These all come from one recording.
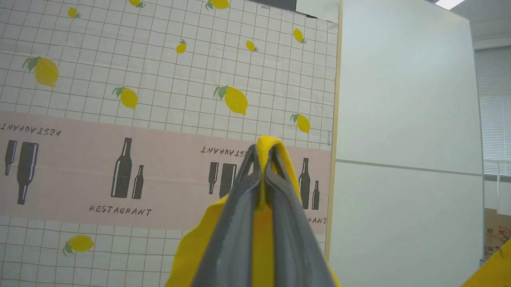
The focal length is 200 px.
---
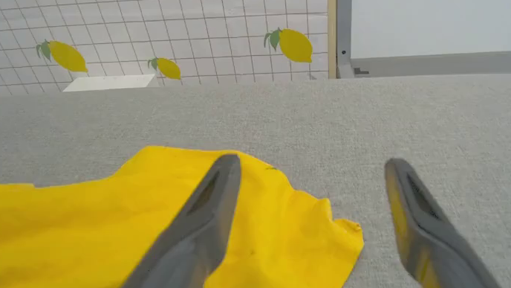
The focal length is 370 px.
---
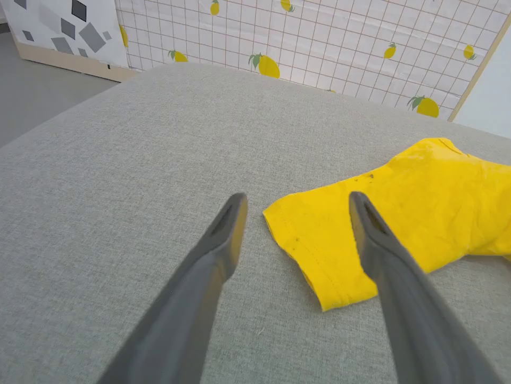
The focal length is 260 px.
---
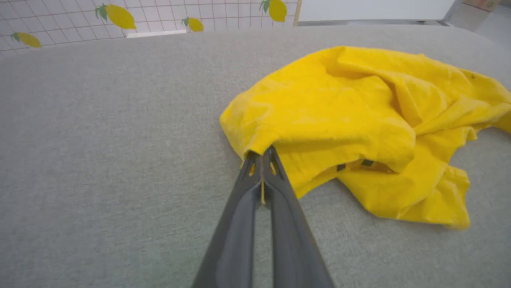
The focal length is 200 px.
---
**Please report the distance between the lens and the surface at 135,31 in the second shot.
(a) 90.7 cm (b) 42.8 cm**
(a)

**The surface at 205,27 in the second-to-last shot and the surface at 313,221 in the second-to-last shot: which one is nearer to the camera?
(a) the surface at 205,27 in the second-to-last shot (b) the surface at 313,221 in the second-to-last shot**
(b)

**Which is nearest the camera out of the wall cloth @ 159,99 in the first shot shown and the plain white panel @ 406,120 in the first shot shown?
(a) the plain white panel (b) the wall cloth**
(b)

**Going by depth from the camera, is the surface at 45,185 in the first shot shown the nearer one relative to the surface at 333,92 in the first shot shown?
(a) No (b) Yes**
(b)

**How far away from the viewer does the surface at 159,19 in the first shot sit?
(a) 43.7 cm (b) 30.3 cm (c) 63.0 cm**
(c)

